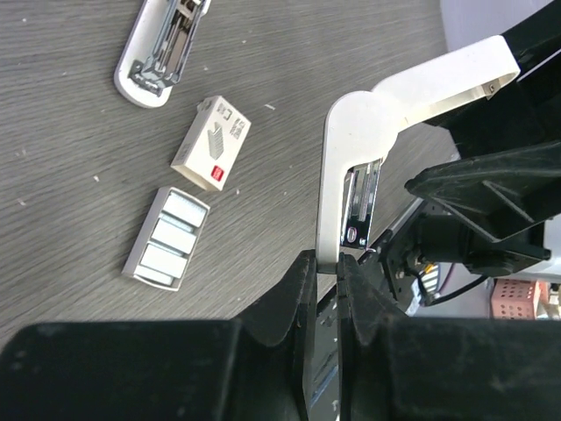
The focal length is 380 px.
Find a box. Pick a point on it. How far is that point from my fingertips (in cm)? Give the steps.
Where the fingertips would meet: at (322, 258), depth ~ 14.9 cm
Box: at (205, 158), depth ~ 23.5 cm
Ahead = object depth - fingertip depth = 23.5 - 14.9 = 8.6 cm
Right of the fingertips ~ -7.5 cm
Down from the fingertips ~ -5.2 cm
Total distance = sqrt(ahead**2 + right**2 + down**2) = sqrt(8.6**2 + (-7.5)**2 + (-5.2)**2) = 12.5 cm
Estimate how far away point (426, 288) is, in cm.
51.9
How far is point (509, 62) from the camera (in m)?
0.154
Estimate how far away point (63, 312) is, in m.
0.187
